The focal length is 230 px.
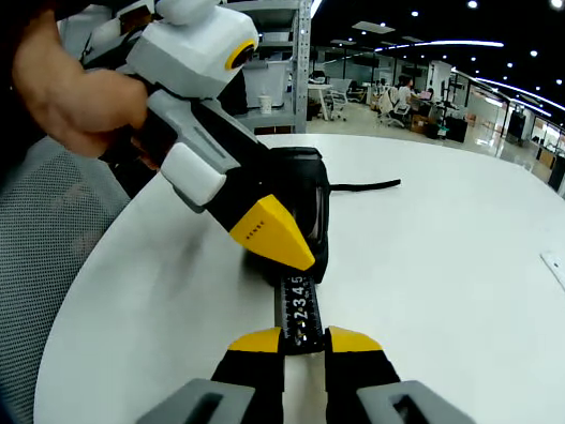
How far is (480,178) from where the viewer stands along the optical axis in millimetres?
338

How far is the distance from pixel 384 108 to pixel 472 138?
7.752 ft

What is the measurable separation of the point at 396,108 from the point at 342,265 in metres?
4.923

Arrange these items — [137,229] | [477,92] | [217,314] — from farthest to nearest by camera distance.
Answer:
1. [477,92]
2. [137,229]
3. [217,314]

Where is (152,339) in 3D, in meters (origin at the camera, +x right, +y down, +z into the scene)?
(-0.094, 0.086, 0.120)

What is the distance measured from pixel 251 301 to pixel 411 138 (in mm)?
4150

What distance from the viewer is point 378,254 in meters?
0.184

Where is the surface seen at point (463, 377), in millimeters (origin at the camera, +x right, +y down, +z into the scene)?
(113, 107, 80)

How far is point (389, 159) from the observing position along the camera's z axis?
382mm

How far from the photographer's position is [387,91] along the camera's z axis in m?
3.919

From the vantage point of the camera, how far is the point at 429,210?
0.783 ft

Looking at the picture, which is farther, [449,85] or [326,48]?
[326,48]

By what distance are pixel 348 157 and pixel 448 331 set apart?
12.69 inches

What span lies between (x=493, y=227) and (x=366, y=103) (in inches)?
240.56

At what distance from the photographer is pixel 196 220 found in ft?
0.775

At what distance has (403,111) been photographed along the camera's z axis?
389.2 centimetres

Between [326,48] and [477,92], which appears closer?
[477,92]

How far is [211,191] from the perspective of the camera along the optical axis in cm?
11.1

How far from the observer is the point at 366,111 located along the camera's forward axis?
4.687 meters

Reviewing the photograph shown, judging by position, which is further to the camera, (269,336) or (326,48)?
(326,48)

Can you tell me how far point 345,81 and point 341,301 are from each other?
4.651 meters

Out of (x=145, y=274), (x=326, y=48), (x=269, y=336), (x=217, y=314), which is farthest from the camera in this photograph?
(x=326, y=48)

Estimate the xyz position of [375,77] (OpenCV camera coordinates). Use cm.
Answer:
(240.3, -371.7, 500.3)
